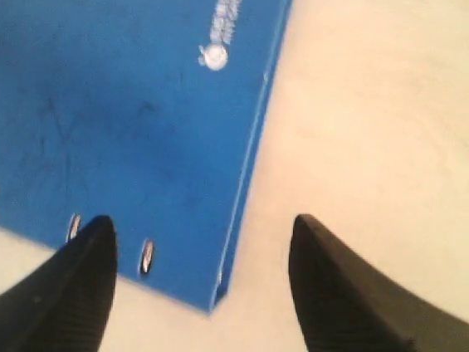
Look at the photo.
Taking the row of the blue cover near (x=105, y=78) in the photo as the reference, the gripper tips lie below it.
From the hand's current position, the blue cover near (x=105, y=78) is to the left.
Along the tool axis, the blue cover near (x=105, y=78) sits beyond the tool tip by 76 mm.
